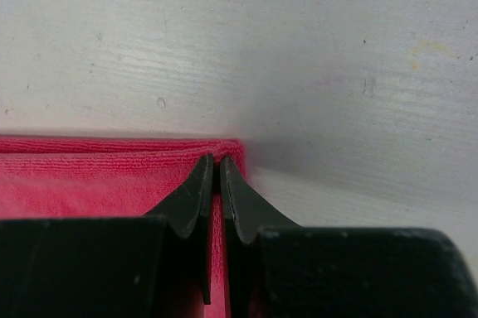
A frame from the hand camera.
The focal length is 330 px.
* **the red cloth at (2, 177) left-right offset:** left: 12.9 centimeters
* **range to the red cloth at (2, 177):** 19.2 centimeters
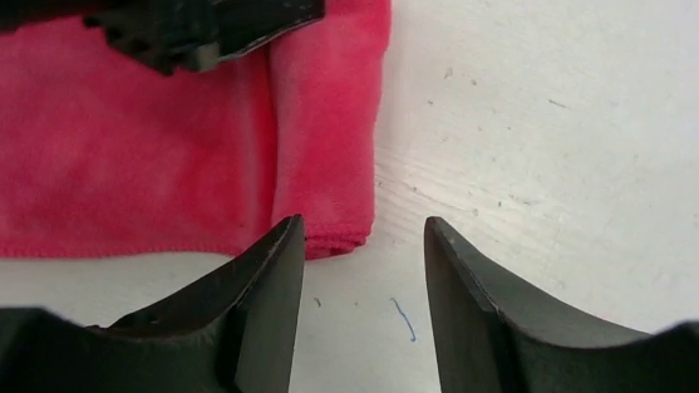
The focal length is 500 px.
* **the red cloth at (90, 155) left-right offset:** left: 13.5 centimeters
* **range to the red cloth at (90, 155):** 24.1 centimeters
